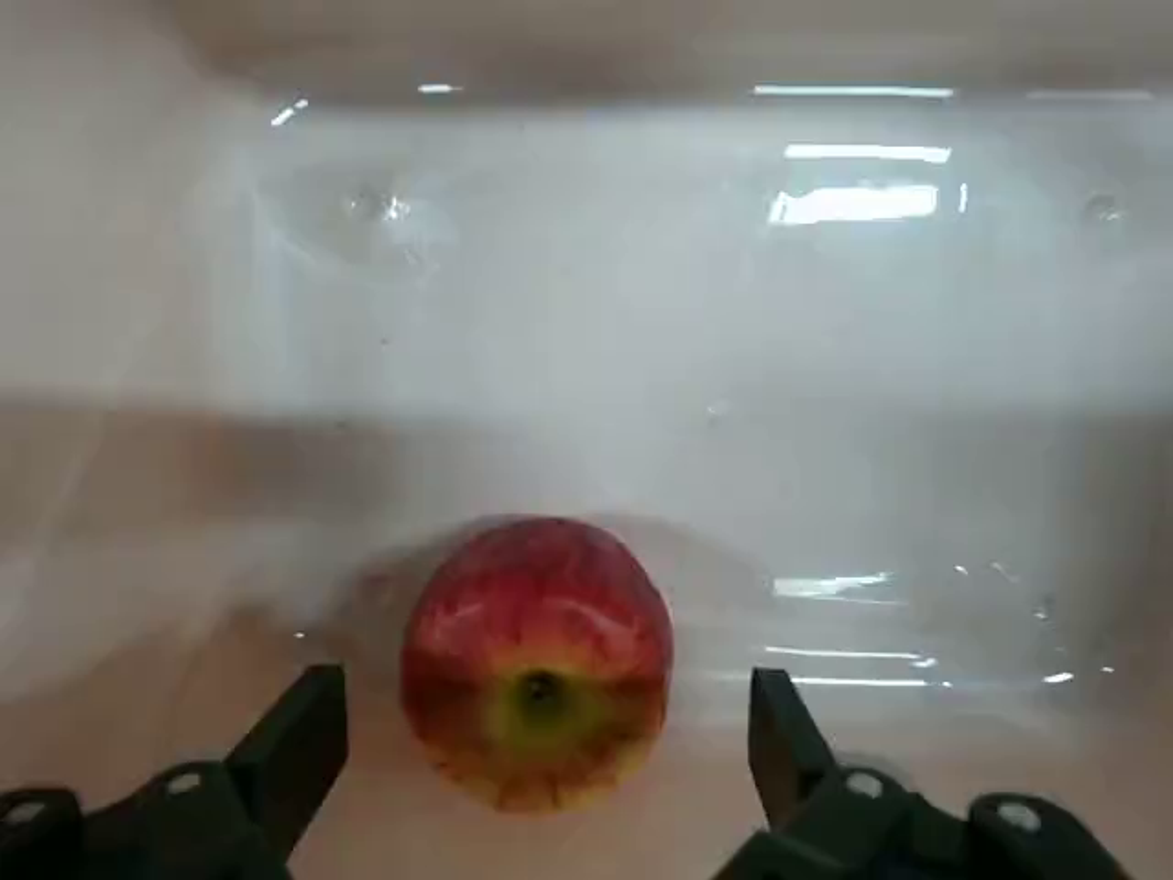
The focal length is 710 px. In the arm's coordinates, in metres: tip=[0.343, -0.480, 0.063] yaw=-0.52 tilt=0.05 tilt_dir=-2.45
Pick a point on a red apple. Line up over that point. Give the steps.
Red apple: pixel (539, 633)
Where the gripper would land: (553, 674)
Offset right in the picture ≈ -0.003 m
Offset up in the picture ≈ 0.010 m
Picture right, in the arm's axes = (cos(yaw), sin(yaw)) = (cos(-0.52), sin(-0.52)) = (0.868, -0.497)
Picture up, in the arm's axes = (-sin(yaw), cos(yaw)) = (0.497, 0.868)
Move = offset right · picture right + offset up · picture up = -0.003 · (0.868, -0.497) + 0.010 · (0.497, 0.868) = (0.002, 0.010) m
New position = tip + move = (0.343, -0.480) + (0.002, 0.010) = (0.345, -0.470) m
Length of the move = √(0.002² + 0.010²) = 0.010 m
Lined up before moving (within 0.02 m)? 0.010 < 0.02, so yes
